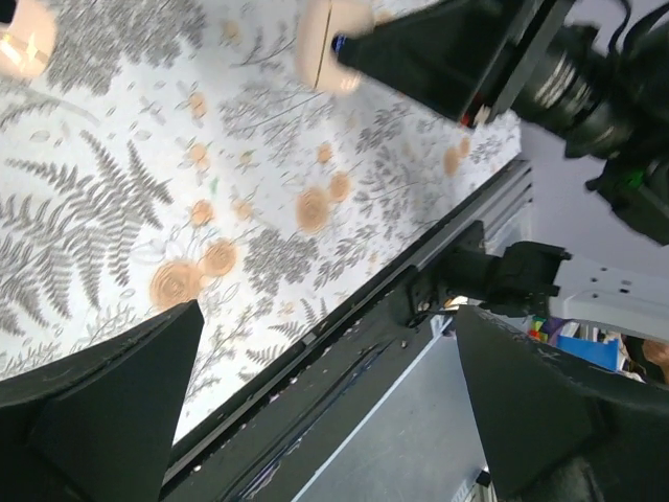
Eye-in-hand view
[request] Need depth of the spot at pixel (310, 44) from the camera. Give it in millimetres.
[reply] Approximately 257 millimetres.
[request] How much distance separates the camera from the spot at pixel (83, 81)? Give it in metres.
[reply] It's 0.264 metres away.
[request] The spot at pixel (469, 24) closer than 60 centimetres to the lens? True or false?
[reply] True.
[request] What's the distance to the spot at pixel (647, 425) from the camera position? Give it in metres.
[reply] Maybe 0.059 metres.
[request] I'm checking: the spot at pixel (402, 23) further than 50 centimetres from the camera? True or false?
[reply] False.
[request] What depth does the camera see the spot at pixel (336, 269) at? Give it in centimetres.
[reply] Close to 45.7 centimetres.
